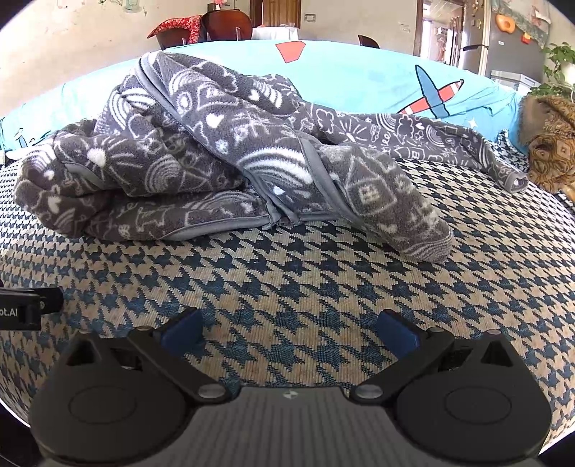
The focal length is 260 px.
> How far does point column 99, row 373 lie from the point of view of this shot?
Point column 99, row 373 lies at roughly 5.2 cm from the camera.
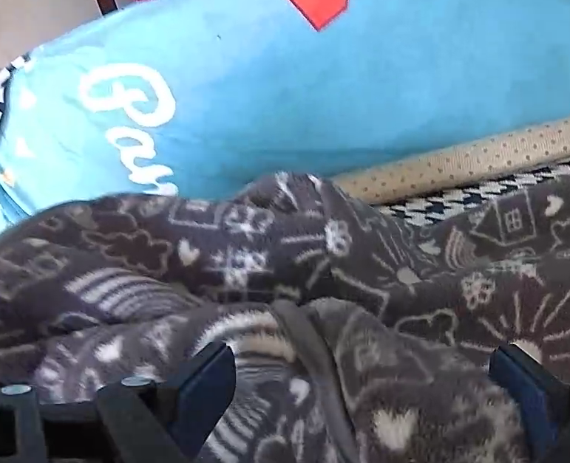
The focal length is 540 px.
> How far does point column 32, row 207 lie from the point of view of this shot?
Point column 32, row 207 lies at roughly 47.7 cm from the camera.
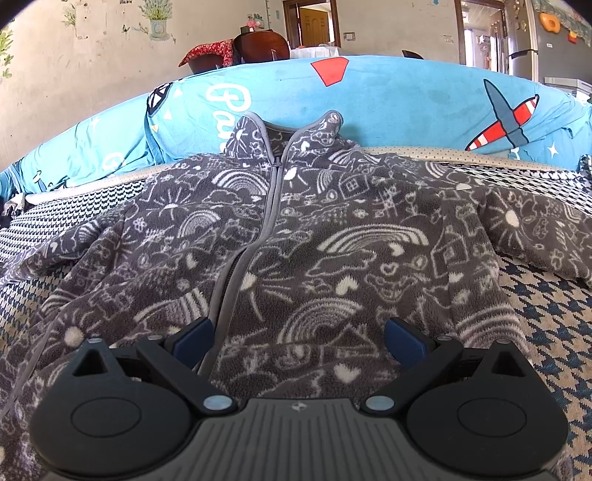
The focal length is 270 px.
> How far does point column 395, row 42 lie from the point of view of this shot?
Point column 395, row 42 lies at roughly 274.1 cm from the camera.
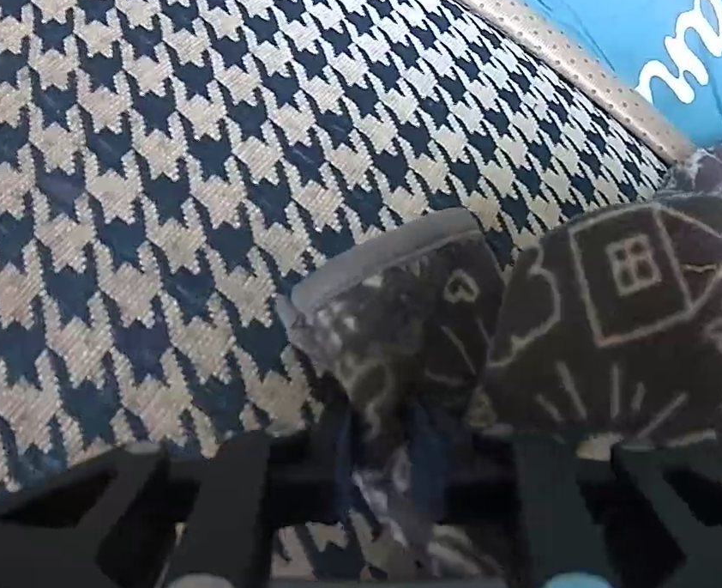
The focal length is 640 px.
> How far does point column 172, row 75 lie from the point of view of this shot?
Point column 172, row 75 lies at roughly 20.4 cm from the camera.
